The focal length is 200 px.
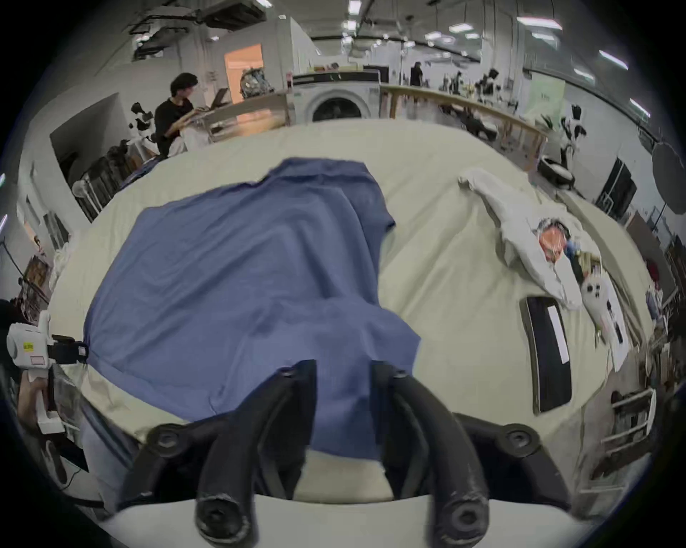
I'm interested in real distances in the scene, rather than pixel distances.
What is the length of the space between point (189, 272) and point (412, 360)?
328mm

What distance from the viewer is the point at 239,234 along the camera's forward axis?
0.300m

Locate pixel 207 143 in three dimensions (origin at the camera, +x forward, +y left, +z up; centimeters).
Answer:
(119.8, 112.0, 108.1)

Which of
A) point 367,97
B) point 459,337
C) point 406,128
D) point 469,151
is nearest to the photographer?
point 459,337

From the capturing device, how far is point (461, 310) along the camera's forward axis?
20.9 cm

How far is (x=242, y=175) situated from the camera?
1.432 feet

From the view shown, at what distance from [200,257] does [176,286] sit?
0.205ft

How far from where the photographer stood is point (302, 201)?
0.331 meters

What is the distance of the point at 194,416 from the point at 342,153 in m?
0.589

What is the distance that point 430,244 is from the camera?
0.886ft

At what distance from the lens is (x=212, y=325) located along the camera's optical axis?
0.689 ft

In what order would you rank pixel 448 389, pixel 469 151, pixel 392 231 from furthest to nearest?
1. pixel 469 151
2. pixel 392 231
3. pixel 448 389

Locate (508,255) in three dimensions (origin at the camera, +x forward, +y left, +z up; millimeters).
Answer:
(237, -249, 28)

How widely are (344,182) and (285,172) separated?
0.403 ft

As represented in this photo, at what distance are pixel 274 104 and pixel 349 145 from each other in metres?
1.244

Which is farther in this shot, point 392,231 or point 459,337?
point 392,231

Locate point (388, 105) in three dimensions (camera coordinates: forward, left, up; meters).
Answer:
(1.119, -0.332, 1.223)

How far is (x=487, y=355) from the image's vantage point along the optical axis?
0.176 m

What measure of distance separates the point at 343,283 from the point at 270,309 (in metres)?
0.088

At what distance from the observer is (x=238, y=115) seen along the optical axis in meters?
1.139

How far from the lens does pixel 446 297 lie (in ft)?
0.724

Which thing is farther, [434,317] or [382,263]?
[382,263]

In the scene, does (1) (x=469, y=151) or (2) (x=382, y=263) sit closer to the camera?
(2) (x=382, y=263)
